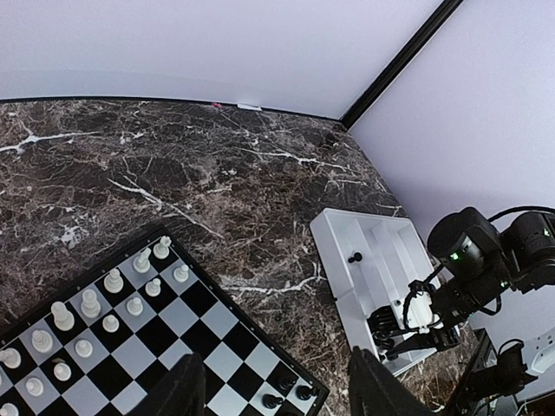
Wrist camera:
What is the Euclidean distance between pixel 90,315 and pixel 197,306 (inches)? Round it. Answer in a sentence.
Measured point to point, pixel 90,315 and pixel 197,306 are 4 inches apart.
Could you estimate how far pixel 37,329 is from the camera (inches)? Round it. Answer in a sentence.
Along the camera's viewing axis, pixel 37,329 is 8 inches out.
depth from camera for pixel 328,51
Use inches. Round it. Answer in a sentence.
In camera coordinates, pixel 328,51 has a depth of 24 inches.
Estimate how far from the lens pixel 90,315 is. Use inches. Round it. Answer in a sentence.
Pixel 90,315 is at a depth of 9 inches.
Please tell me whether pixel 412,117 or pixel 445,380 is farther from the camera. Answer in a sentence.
Of pixel 412,117 and pixel 445,380, the more remote from the camera is pixel 412,117.
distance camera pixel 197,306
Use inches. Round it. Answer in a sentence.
Pixel 197,306 has a depth from the camera of 12 inches.
